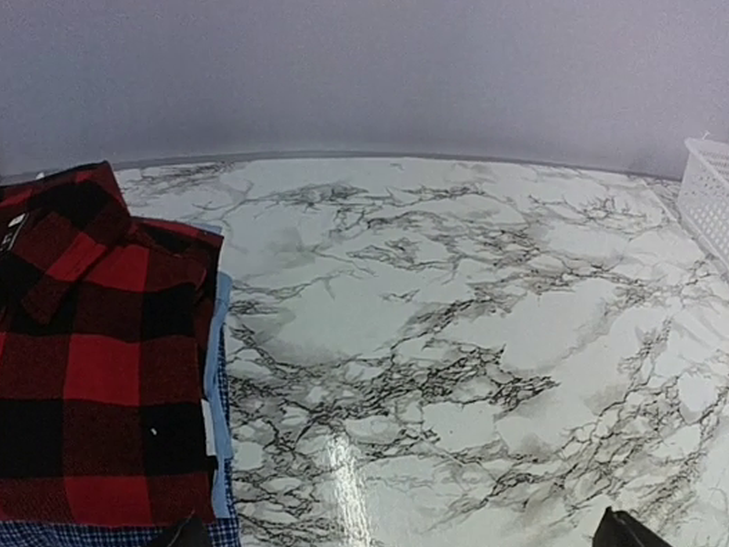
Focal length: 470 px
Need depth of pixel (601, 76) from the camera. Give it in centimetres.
53.4 centimeters
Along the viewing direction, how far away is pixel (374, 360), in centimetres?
35.9 centimeters
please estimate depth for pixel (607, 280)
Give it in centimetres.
46.4 centimeters
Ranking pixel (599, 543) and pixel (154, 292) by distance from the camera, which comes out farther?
Pixel (154, 292)
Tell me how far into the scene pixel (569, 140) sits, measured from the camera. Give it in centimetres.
61.1 centimeters
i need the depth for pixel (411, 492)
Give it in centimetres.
28.9 centimeters
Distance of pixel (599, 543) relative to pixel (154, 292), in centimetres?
24.8 centimeters
